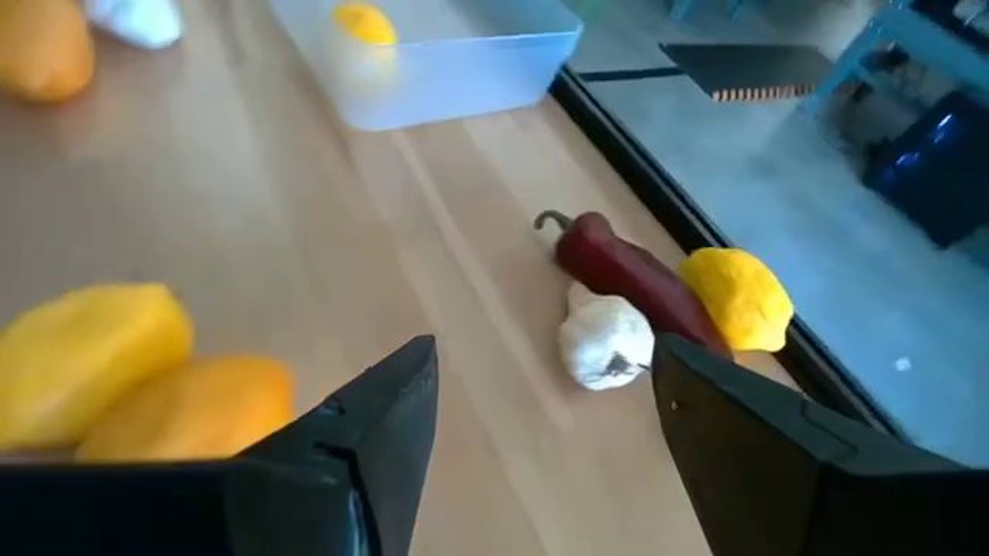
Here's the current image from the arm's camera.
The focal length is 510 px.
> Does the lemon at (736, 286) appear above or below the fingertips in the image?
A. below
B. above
B. above
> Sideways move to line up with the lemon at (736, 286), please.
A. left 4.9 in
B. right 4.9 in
B. right 4.9 in
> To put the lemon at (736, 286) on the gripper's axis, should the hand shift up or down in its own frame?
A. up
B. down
B. down
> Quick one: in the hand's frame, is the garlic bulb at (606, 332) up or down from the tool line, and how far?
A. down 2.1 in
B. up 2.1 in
A. down 2.1 in
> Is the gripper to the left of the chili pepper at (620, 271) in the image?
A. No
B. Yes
B. Yes
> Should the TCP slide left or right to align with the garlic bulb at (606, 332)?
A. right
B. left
A. right
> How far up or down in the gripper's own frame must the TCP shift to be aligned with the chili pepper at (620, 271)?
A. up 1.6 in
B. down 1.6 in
B. down 1.6 in
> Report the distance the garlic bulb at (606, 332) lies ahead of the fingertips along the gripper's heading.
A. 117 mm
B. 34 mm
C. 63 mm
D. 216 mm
A. 117 mm
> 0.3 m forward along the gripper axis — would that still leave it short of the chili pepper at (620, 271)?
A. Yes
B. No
B. No
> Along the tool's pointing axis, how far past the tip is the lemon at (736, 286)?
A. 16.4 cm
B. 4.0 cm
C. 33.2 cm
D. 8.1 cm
A. 16.4 cm
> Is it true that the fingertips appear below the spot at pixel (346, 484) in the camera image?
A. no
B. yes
A. no
